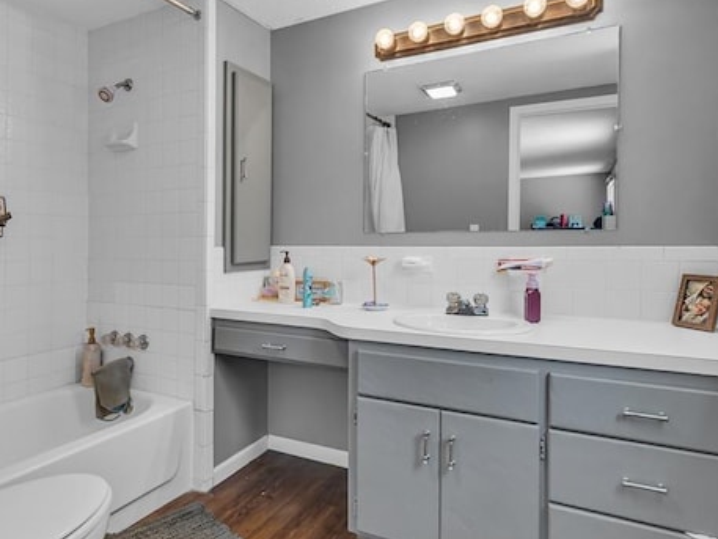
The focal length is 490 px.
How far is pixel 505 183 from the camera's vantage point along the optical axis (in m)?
2.16

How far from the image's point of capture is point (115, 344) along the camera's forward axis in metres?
2.55

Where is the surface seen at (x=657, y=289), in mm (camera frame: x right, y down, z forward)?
(1133, 78, 1930)

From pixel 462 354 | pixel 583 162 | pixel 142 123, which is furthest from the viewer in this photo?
pixel 142 123

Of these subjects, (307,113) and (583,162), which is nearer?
(583,162)

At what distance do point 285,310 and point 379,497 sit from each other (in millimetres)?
874

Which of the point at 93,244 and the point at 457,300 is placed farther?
the point at 93,244

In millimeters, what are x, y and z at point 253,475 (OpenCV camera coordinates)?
(-531, 1033, 2453)

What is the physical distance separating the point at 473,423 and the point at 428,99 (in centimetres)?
147

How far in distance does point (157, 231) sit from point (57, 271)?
62cm

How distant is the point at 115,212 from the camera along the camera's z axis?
100 inches

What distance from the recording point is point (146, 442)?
2.05 m

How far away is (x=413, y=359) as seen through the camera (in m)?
1.68

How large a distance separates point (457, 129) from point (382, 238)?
0.61 metres

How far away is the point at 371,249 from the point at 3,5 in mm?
2077

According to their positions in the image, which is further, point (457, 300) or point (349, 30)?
point (349, 30)

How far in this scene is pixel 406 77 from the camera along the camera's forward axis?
236cm

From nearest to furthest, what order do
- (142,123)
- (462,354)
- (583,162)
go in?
(462,354) < (583,162) < (142,123)

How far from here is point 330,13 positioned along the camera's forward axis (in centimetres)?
250

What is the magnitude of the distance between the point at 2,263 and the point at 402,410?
200 cm

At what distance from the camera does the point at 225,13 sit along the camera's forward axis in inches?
92.9

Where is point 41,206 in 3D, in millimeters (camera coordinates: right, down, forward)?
(-1606, -318, 2435)

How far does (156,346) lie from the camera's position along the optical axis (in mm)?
2407
